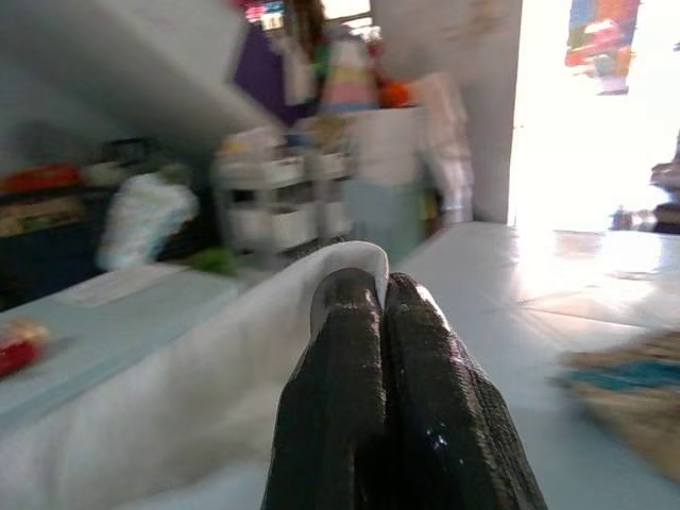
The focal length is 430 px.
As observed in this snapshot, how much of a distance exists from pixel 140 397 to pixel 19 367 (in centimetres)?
101.9

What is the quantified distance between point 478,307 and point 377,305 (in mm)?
407

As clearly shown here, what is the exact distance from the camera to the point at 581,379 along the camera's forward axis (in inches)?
10.95

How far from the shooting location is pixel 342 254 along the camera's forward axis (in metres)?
0.098

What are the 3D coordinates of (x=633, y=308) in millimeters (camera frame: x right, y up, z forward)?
(301, -57, 442)

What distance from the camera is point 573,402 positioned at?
288mm

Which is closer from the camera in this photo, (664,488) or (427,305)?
(427,305)

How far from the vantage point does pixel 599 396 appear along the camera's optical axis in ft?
0.869

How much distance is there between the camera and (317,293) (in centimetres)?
9.3

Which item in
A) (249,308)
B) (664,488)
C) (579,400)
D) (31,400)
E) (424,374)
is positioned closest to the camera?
(424,374)

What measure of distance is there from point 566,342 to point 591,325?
5.3 centimetres

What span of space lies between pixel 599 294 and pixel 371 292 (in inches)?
19.05

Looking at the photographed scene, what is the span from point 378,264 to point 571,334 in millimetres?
367

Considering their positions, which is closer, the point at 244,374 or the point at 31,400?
the point at 244,374

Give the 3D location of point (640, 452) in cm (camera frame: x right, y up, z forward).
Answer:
(16.9, -11.3, 24.3)

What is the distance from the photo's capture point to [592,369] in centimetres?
28.6

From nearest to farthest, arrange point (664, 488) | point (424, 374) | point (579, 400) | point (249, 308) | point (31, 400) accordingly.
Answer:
point (424, 374) → point (249, 308) → point (664, 488) → point (579, 400) → point (31, 400)

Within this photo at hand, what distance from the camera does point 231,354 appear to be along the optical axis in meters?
0.098

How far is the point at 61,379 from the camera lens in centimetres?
86.1

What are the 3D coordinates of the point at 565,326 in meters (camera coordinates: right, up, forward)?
(0.214, -0.070, 0.410)

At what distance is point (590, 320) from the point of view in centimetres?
42.3

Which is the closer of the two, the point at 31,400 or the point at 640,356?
the point at 640,356
